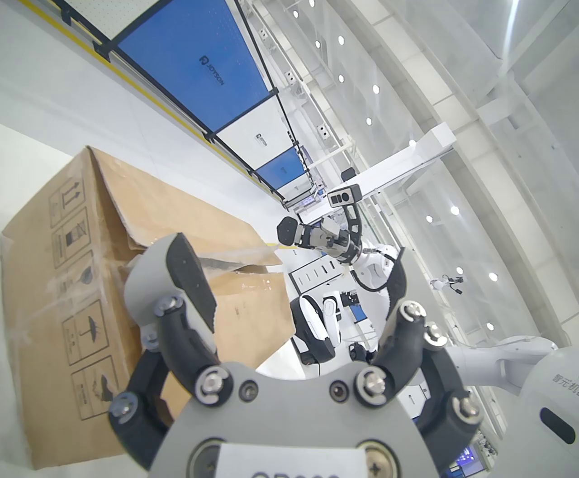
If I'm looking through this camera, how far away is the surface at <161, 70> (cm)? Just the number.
184

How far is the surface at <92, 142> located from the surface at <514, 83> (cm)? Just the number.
567

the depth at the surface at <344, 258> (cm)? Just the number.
43

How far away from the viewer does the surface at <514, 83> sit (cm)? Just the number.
318

